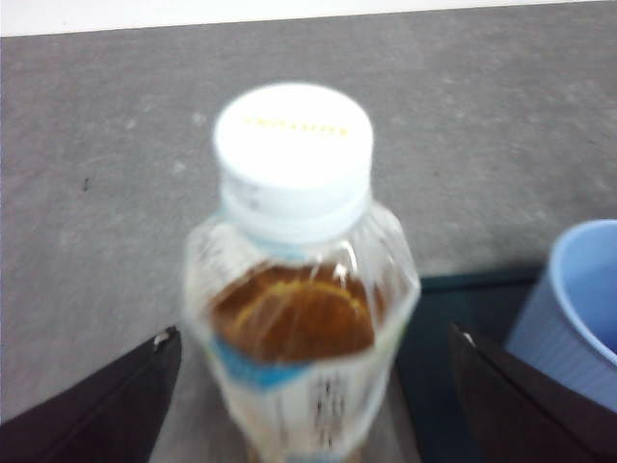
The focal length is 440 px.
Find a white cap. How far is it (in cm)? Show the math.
Location: (294, 135)
Edges: (293, 83), (293, 246)
Size in the image = 246 − 83 = 163 px
True size ≈ 3.8 cm
Depth = focal length × true size ÷ size in the image = 440 × 3.8 ÷ 163 = 10.3 cm
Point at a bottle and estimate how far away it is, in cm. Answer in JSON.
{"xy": [294, 319], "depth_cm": 10.6}
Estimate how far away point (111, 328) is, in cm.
29.1
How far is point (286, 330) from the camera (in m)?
0.106
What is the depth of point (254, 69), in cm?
49.6
